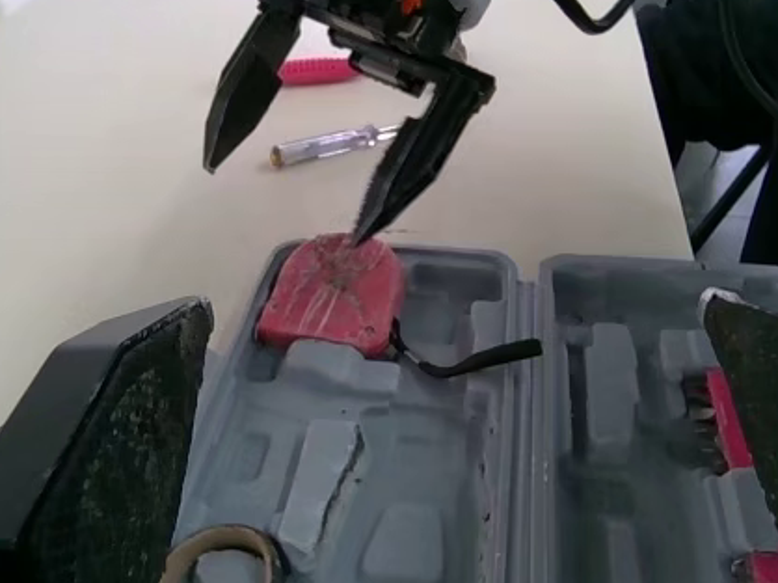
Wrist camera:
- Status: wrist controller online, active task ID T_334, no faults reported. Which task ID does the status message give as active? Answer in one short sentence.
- The active task ID is T_334.
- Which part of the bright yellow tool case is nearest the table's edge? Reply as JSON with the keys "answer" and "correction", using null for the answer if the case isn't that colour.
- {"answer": null, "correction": "The tool case is grey, not bright yellow."}
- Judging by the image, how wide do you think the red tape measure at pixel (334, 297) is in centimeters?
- 5.7 centimeters
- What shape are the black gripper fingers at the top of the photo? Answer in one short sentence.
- They are long and taper to pointed tips.
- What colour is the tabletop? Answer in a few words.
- Cream or off-white
